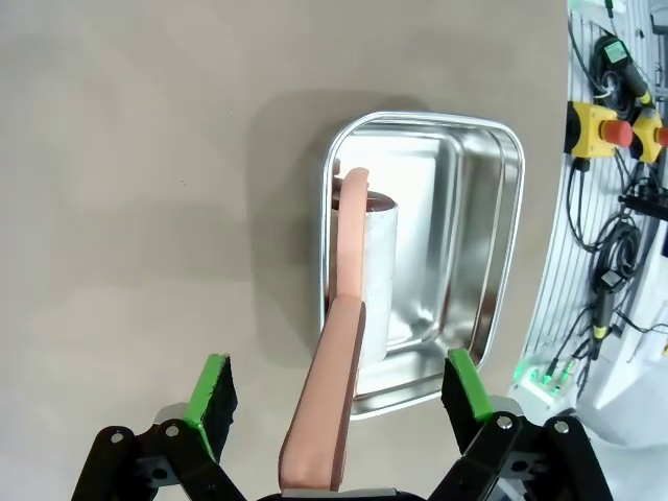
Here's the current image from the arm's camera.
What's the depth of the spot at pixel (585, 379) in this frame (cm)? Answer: 70.6 centimeters.
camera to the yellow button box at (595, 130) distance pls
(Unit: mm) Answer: 421 millimeters.
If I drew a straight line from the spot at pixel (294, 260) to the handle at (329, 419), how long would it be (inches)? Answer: 5.4 inches.
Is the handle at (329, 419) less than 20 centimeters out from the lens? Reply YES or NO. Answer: YES.
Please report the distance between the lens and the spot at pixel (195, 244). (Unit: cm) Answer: 21.4 centimeters.
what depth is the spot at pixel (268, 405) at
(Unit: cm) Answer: 27.4 centimeters.
